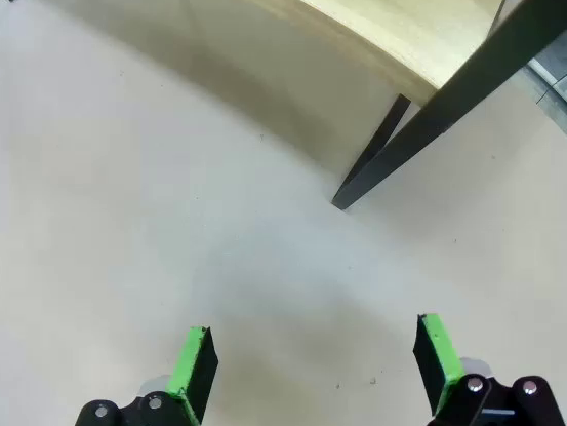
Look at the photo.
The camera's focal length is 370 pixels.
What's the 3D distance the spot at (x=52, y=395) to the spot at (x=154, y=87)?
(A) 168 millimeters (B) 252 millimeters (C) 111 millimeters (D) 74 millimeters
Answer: B
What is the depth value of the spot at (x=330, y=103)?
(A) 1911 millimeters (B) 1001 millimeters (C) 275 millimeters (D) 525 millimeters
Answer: C
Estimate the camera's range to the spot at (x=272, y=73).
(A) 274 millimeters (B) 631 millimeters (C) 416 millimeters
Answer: A
